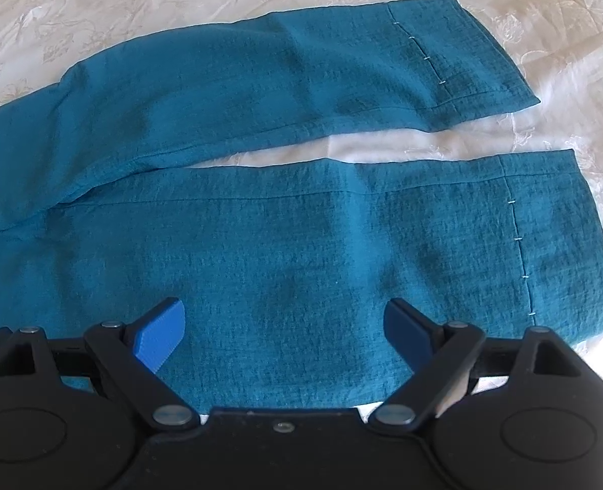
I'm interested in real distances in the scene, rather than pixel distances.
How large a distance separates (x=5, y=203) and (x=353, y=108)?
1.325ft

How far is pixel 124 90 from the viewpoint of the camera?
1.203 ft

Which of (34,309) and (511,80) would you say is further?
(511,80)

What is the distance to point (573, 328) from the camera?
309 millimetres

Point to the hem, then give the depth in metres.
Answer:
(555, 240), 0.335 metres

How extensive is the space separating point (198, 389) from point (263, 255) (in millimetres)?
129

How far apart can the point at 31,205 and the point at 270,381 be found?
0.296m

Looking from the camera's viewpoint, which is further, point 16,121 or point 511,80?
point 511,80

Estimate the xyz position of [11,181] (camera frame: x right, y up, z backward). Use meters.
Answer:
(-0.326, 0.066, -0.333)

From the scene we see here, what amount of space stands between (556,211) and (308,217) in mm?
272

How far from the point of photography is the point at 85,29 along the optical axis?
437 mm

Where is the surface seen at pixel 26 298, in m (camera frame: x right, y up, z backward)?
(-0.283, -0.061, -0.314)

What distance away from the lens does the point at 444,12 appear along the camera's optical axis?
1.435ft

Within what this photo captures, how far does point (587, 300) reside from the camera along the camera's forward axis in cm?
31.4

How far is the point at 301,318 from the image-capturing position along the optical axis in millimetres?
315

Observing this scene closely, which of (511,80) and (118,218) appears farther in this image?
(511,80)

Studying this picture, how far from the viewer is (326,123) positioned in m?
0.379

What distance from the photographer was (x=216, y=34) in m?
0.405
